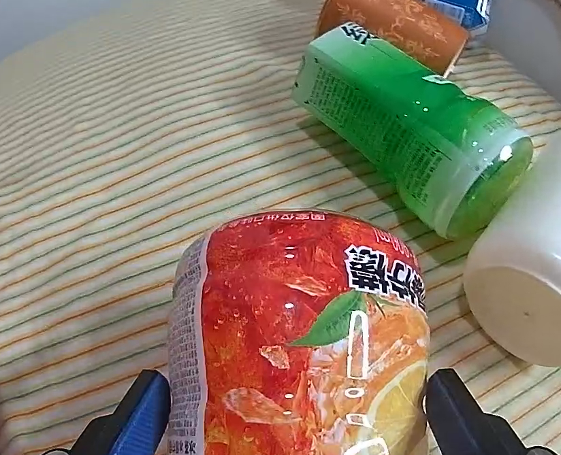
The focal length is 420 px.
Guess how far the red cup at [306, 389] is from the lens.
8.6 cm
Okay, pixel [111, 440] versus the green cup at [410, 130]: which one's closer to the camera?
Pixel [111, 440]
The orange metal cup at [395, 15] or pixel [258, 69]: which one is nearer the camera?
The orange metal cup at [395, 15]
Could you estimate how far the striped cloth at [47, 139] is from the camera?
24.6 cm
